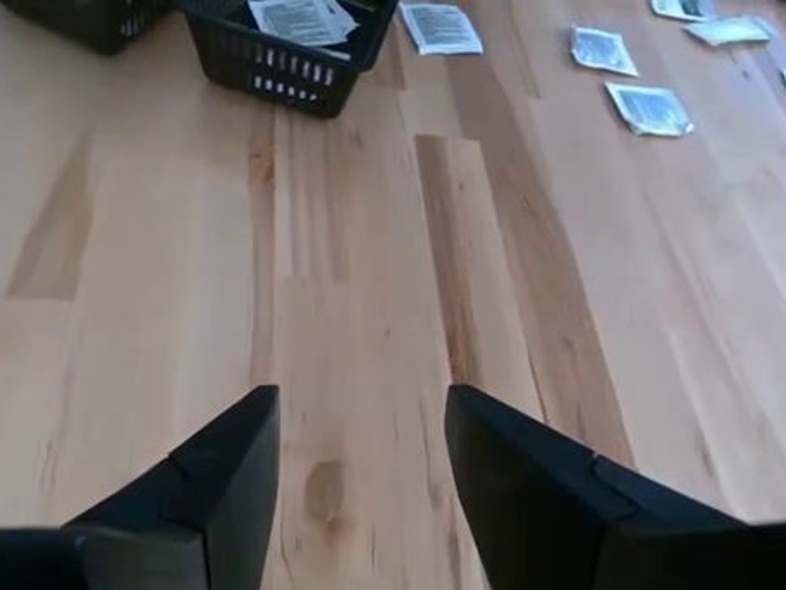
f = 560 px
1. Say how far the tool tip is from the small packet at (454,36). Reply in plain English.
approx 38.1 cm
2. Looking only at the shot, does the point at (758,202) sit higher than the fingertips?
Yes.
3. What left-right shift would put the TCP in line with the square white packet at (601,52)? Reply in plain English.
It comes to 20.8 cm to the right.
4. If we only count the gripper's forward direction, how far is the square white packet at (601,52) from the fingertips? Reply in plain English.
It's 37.7 cm.
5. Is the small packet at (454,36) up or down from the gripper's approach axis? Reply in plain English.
Shift up.
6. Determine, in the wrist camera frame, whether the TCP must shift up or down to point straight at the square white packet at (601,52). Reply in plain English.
Up, toward the square white packet at (601,52).
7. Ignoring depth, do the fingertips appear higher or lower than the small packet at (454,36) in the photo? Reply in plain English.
The fingertips are lower in the photo.
